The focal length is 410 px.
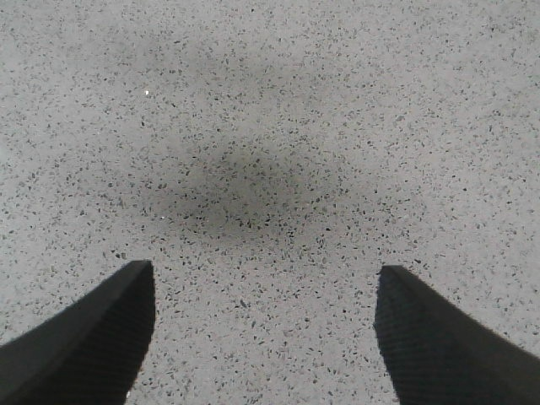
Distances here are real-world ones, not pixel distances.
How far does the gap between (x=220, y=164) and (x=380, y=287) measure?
0.612 ft

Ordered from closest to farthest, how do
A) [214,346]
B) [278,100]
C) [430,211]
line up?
1. [214,346]
2. [430,211]
3. [278,100]

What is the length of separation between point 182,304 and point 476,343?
0.676 feet

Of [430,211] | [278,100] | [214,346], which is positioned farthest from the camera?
[278,100]

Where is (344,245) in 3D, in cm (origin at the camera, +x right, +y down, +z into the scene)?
(5.0, 3.4, 26.7)

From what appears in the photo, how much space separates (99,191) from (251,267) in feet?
0.374

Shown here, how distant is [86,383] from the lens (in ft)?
0.251

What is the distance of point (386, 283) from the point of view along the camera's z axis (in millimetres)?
110

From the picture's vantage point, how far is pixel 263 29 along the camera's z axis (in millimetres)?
315

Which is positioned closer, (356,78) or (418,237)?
(418,237)

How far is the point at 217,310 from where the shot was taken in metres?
0.256

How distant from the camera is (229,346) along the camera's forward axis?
0.250 metres

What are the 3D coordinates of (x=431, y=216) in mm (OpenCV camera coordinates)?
(108, 15, 273)

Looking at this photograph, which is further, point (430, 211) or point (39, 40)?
point (39, 40)

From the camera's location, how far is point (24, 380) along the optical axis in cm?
6.0

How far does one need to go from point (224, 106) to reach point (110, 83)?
85 millimetres

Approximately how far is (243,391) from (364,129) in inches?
7.33

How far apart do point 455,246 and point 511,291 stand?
4.2cm

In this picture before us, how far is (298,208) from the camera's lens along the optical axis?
27.5cm

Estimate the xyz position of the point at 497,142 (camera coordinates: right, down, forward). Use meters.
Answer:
(0.159, -0.035, 0.289)

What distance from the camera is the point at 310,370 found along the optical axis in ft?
0.806

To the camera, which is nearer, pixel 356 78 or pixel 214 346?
pixel 214 346

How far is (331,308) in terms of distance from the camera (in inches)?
10.07
